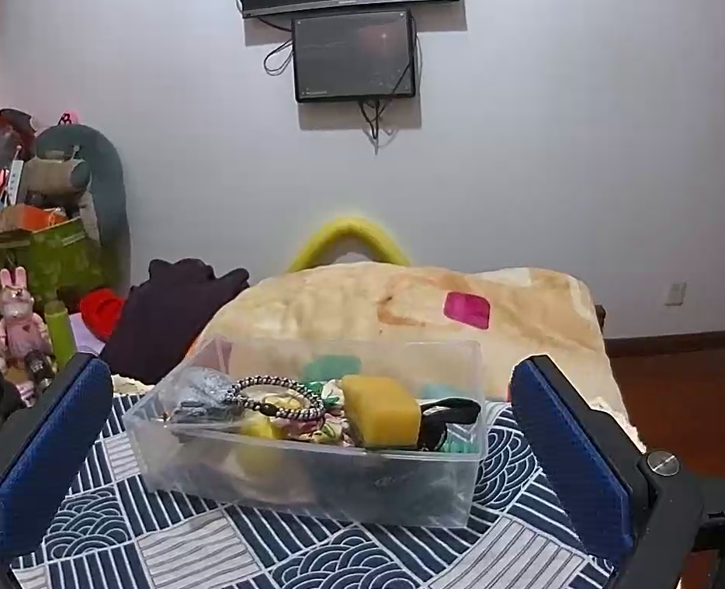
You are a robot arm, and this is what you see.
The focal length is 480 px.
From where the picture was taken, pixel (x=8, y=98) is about 1.641m away.
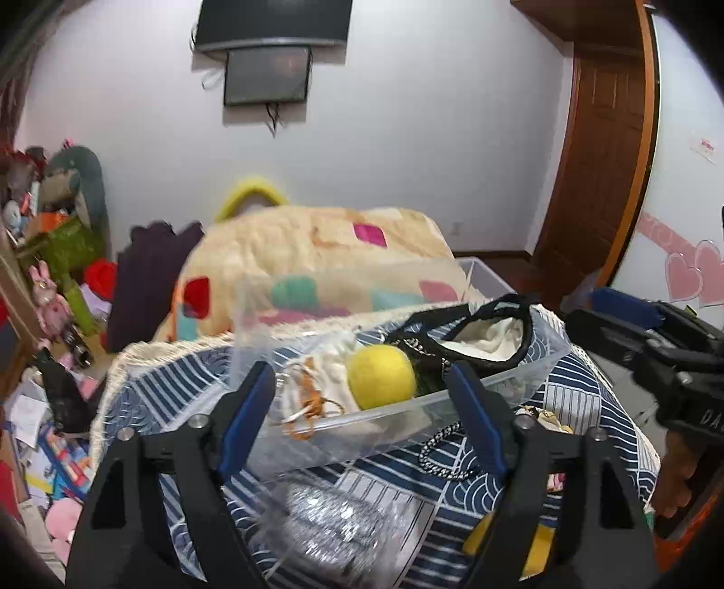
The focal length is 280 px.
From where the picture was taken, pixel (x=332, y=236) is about 0.668m away.
